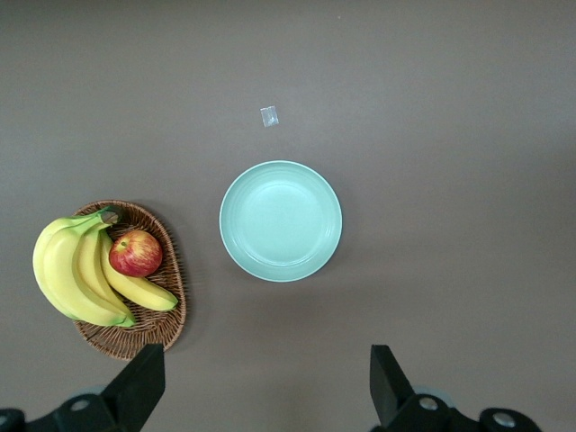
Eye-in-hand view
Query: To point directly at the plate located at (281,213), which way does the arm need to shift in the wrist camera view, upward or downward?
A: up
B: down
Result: A
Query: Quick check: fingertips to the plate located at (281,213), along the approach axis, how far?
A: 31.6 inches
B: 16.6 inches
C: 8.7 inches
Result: B
